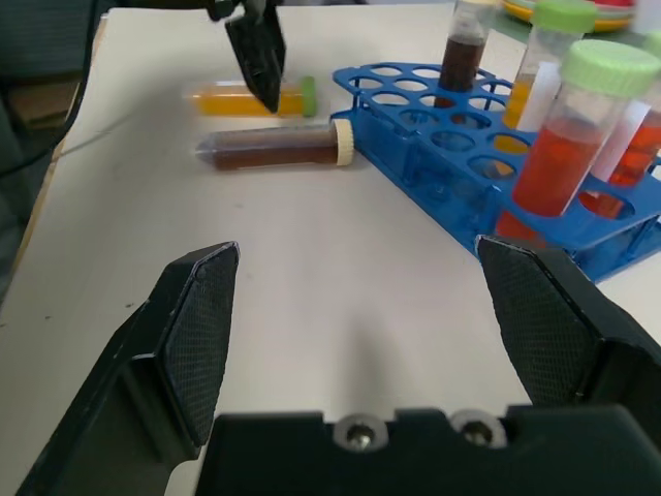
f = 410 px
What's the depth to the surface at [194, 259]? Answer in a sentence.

From where the picture was taken, the surface at [194, 259] is about 83 millimeters away.

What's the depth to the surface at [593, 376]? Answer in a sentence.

From where the picture was taken, the surface at [593, 376] is about 64 millimeters away.

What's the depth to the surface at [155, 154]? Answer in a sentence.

From where the picture was taken, the surface at [155, 154] is about 305 millimeters away.

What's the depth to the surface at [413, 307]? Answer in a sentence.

From where the picture was taken, the surface at [413, 307] is about 208 millimeters away.

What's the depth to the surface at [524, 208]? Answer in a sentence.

From where the picture was taken, the surface at [524, 208] is about 204 millimeters away.

